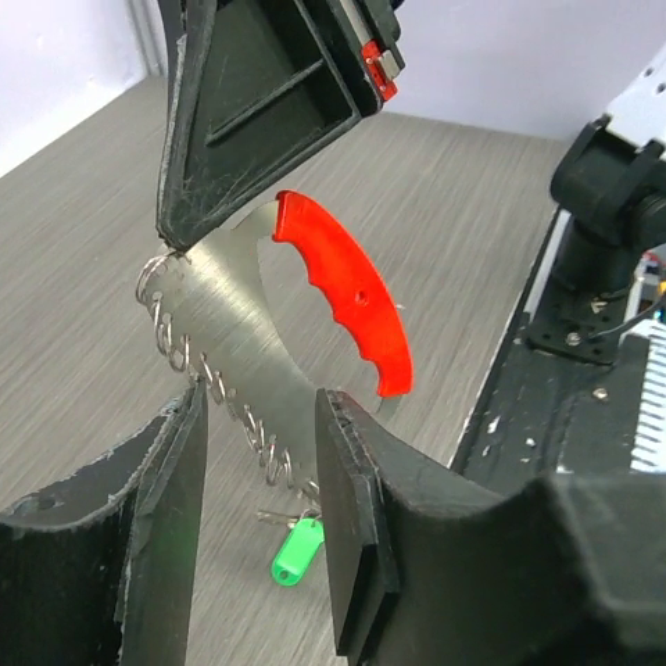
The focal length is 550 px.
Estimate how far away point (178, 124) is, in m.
0.18
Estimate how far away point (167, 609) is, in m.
0.09
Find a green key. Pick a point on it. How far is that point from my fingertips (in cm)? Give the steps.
Where the fingertips would meet: pixel (263, 402), depth ~ 14.9 cm
Green key: pixel (294, 558), depth ~ 36.8 cm
Ahead = object depth - fingertip depth = 36.8 - 14.9 = 21.9 cm
Right of the fingertips ~ 1.6 cm
Down from the fingertips ~ 13.2 cm
Distance = sqrt(ahead**2 + right**2 + down**2) = sqrt(21.9**2 + 1.6**2 + 13.2**2) = 25.6 cm
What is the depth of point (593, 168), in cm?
41.1
